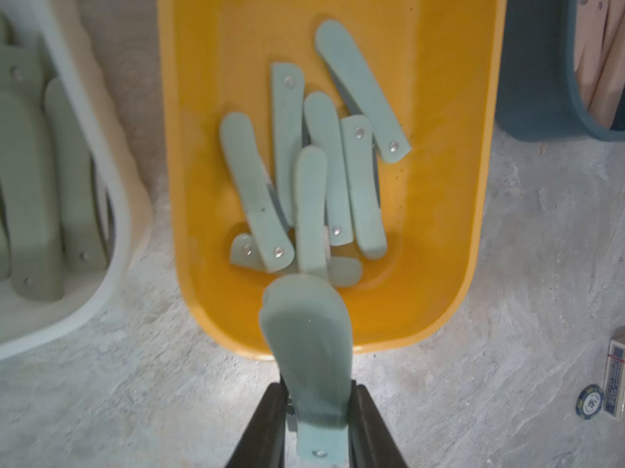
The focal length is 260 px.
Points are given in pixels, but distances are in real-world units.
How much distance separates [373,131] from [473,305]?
0.17 m

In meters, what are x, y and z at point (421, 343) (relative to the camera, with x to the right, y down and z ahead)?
(0.097, 0.092, 0.227)

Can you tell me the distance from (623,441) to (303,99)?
0.54m

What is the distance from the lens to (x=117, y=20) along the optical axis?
6.06 inches

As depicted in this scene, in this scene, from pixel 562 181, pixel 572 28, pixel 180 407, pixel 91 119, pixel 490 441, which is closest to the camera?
pixel 91 119

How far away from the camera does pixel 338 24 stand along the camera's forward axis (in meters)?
0.17

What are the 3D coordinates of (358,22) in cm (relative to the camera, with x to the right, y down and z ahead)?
(3.1, -13.1, 17.8)

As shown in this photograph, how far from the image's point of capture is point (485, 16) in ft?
0.47

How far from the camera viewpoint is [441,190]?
0.17 m

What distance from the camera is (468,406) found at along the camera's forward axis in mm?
249

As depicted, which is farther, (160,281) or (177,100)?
(160,281)

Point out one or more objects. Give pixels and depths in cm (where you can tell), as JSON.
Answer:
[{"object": "yellow box", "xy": [483, 181], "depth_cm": 14.8}, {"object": "round black disc", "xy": [589, 401], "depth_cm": 28.4}, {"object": "white box", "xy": [119, 210], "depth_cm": 10.7}, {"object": "light teal fruit knife", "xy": [306, 325]}]

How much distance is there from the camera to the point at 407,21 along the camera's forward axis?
0.18 metres

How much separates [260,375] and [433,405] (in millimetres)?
167

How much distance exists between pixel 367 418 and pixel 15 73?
0.691 feet

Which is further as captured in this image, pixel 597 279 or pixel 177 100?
pixel 597 279

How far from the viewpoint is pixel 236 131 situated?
16.8cm

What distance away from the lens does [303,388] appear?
3.23 inches
